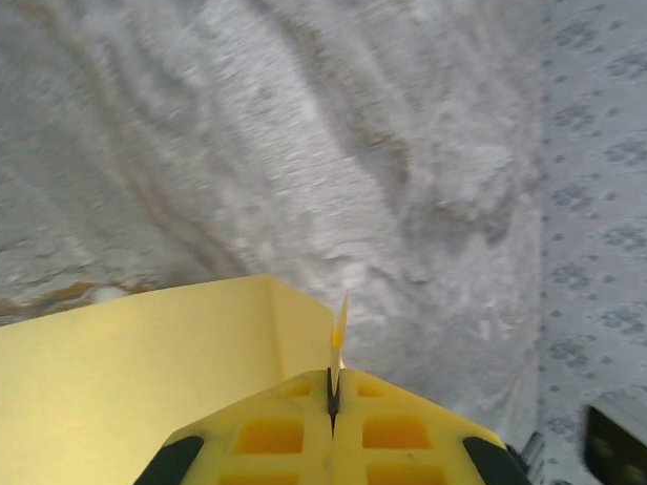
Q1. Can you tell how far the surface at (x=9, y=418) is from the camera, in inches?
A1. 4.4 in

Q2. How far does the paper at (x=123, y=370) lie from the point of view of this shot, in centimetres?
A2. 13.6 cm

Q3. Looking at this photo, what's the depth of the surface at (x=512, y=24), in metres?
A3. 0.449 m

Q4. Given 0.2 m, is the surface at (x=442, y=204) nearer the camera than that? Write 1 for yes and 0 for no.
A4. 0

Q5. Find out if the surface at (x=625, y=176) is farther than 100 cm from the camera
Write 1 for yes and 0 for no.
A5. 0

